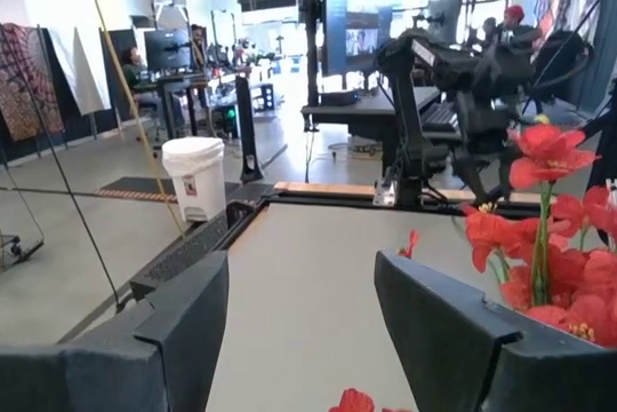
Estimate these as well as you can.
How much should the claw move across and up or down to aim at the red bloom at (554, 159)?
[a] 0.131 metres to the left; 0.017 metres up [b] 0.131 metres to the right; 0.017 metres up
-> b
